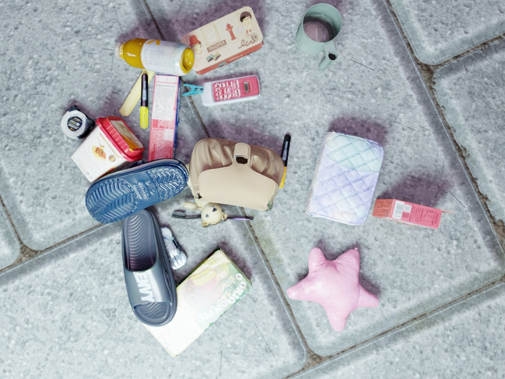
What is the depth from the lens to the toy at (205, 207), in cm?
107.9
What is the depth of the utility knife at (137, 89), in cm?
110.7
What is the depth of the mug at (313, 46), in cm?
105.2
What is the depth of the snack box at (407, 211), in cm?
104.1
